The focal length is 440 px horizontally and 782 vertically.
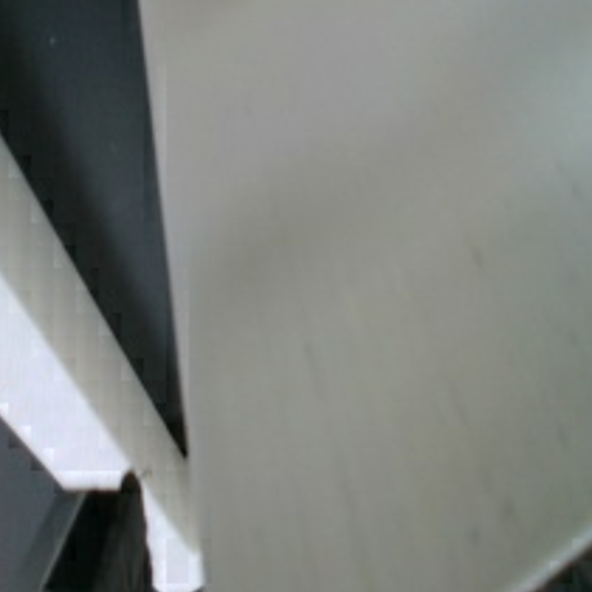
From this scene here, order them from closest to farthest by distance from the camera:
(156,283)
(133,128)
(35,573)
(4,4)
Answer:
(35,573)
(4,4)
(133,128)
(156,283)

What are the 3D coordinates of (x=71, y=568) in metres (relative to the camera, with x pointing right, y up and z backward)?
(-0.035, -0.024, -0.070)

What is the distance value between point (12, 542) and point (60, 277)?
0.346 feet

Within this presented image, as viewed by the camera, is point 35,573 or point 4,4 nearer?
point 35,573

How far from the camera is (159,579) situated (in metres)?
0.205

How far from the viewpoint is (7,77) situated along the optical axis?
0.124m

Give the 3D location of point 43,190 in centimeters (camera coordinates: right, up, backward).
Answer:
(-7.9, 1.9, -14.1)

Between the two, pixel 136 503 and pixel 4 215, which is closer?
pixel 136 503

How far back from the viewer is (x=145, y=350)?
7.16 inches

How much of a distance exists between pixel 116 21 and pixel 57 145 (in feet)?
0.097

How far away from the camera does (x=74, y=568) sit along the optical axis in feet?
0.230

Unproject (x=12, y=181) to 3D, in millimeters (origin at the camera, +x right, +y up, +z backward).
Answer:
(-82, 19, -131)

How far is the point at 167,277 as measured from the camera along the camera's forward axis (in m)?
0.170

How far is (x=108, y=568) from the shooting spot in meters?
0.072

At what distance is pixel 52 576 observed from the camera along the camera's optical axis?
0.069 m

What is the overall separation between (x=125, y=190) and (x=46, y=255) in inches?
1.02

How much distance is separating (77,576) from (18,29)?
92 mm

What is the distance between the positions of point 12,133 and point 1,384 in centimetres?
4.1

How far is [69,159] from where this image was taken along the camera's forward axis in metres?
0.139

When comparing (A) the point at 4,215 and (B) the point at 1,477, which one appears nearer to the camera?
(A) the point at 4,215

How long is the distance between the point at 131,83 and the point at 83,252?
4.0cm

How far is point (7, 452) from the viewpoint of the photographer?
184 mm

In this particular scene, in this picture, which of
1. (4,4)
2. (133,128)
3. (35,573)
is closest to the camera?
(35,573)
